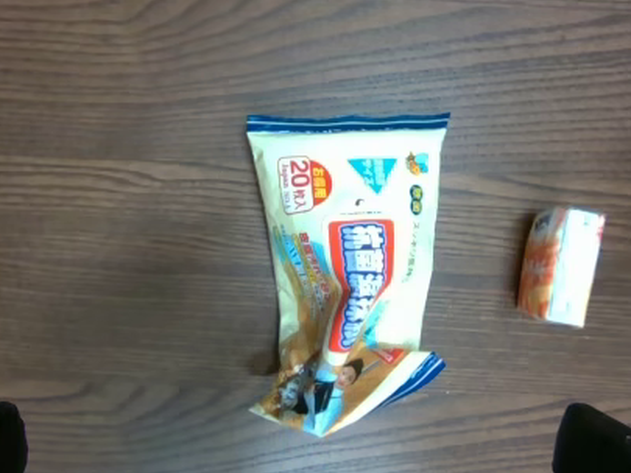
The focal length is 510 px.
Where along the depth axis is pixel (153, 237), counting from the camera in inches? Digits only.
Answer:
13.9
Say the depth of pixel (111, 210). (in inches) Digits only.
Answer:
13.8
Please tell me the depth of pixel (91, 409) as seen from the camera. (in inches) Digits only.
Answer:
13.9
